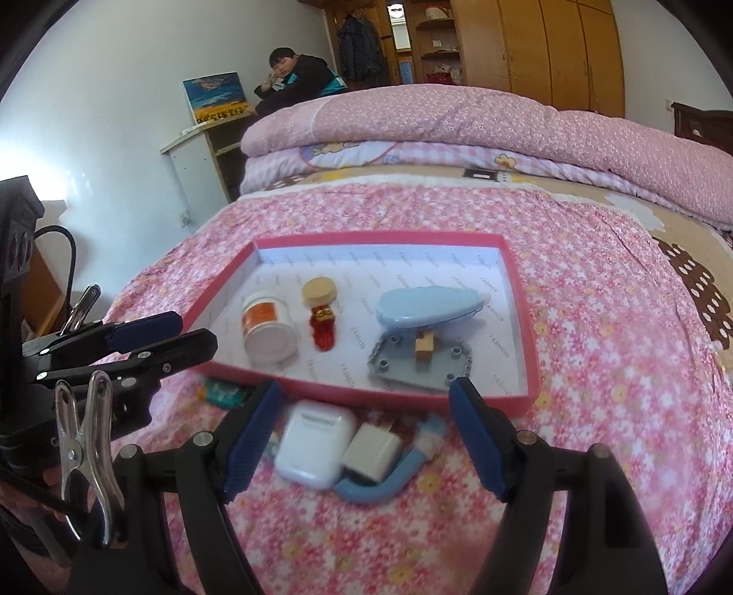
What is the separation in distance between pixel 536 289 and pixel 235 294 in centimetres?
31.2

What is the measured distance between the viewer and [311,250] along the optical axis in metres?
0.307

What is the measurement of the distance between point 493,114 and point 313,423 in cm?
68.3

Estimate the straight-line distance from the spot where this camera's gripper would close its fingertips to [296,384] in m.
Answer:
0.056

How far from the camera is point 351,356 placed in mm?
205

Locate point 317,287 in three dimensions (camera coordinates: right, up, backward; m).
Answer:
(-0.045, 0.019, -0.252)

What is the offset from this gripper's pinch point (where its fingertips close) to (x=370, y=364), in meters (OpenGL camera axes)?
(0.001, -0.001, -0.058)

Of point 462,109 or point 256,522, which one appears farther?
point 462,109

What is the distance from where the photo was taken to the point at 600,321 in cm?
18.7

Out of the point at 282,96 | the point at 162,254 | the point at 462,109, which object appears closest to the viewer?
the point at 462,109

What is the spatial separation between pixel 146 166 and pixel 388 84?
2.403 m

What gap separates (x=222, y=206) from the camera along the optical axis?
1.237 meters

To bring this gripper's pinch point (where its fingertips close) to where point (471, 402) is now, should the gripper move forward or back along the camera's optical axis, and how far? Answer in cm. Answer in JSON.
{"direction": "back", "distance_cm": 4.4}

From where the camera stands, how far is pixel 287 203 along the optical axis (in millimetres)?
464

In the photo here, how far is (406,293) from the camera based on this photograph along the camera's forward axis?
199 mm

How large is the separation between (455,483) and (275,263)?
0.959ft

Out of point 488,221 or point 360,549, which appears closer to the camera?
point 360,549

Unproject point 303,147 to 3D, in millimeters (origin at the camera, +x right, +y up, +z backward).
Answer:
(-177, 447, -675)

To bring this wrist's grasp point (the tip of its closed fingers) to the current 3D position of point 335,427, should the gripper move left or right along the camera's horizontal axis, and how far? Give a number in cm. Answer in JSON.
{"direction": "left", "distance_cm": 2.0}

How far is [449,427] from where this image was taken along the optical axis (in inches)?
6.33

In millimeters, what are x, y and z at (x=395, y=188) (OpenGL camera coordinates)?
(46, 195, -429)

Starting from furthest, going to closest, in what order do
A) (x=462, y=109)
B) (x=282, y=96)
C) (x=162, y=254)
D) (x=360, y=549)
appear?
1. (x=162, y=254)
2. (x=282, y=96)
3. (x=462, y=109)
4. (x=360, y=549)

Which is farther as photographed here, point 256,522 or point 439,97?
point 439,97

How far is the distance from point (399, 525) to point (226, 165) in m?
1.505

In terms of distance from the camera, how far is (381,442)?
14.3 centimetres

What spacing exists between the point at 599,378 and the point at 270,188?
0.781m

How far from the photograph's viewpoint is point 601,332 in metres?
0.178
